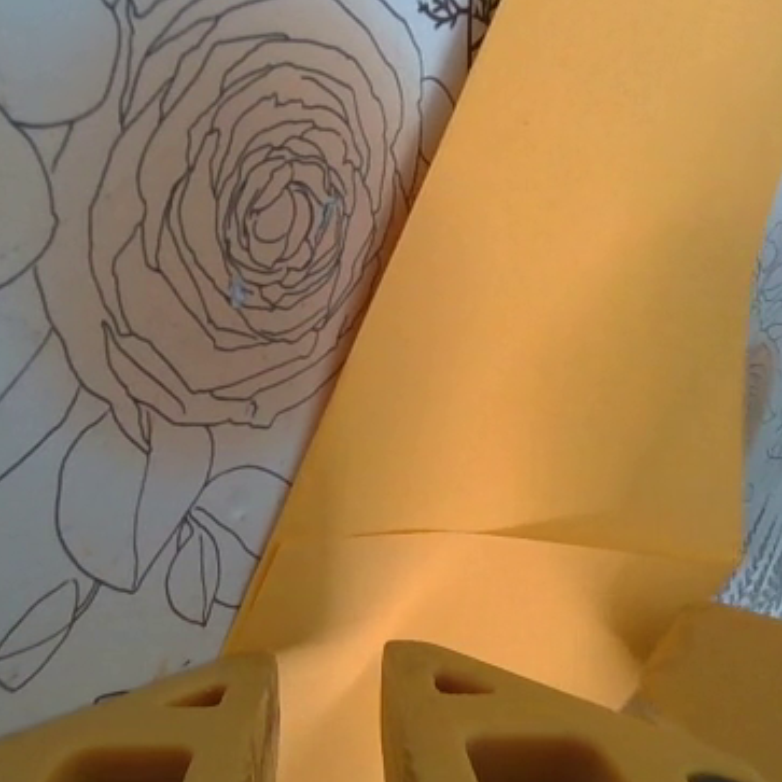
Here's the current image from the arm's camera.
Prompt: The rose-patterned cloth near (29, 154): lateral and vertical shift needed to align the TCP? Reply in plain English.
Response: Translate 2.1 centimetres to the left and 6.0 centimetres up.

Prompt: how far till the fingertips are even with the orange paper sheet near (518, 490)
Reply in plain English.
Response: 3.0 centimetres or so.

Prompt: Do I correct left or right to get aligned with the orange paper sheet? Reply in plain English.
Response: Should be right.

